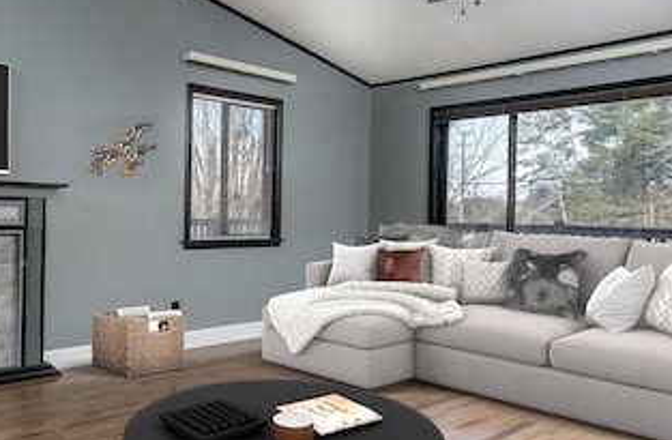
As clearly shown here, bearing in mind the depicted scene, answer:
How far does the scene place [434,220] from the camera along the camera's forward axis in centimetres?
633

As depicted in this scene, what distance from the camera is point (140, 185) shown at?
4.69 meters

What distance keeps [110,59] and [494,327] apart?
3.17 metres

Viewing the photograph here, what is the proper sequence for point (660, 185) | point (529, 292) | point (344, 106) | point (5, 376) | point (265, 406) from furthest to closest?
point (344, 106) → point (660, 185) → point (529, 292) → point (5, 376) → point (265, 406)

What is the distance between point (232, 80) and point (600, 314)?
3245 millimetres

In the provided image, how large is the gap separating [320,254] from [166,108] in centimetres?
221

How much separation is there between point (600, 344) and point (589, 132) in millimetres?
2421

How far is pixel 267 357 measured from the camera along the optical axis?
4.59 m

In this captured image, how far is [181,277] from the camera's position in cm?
501

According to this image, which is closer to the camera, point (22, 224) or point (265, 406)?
point (265, 406)

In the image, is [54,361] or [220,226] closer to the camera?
[54,361]

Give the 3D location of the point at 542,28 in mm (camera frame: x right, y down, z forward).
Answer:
(1481, -1423, 5083)

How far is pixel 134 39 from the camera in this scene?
4629 millimetres

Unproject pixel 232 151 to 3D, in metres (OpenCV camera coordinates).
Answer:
(-0.92, -0.60, 5.53)

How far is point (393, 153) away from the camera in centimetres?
658

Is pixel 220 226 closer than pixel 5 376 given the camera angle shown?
No

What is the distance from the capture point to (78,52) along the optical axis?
4.30 m

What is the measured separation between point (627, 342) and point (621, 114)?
7.74ft

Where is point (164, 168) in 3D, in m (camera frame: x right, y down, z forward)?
(-1.35, -0.41, 4.86)

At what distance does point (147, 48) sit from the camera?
4706mm

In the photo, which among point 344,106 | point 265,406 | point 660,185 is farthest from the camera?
point 344,106

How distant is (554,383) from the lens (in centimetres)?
373

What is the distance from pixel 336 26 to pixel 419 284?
7.50ft
